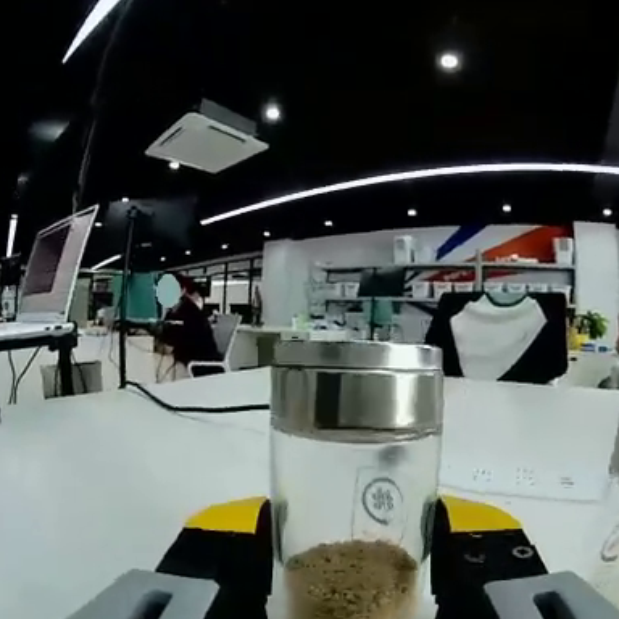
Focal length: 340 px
What horizontal direction, left or right, takes the shiny metal cap at column 329, row 384 to the laptop in this picture? Answer: Left
To put the seasoning bottle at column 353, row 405 where the laptop is, should it go right or left in the photo? Answer: Left
Is the shiny metal cap at column 329, row 384 too wide relative to a 1 cm gripper opening? Answer: Yes
For the seasoning bottle to reach the laptop, which depth direction relative to the camera is needed: farther or closer? Answer: Farther
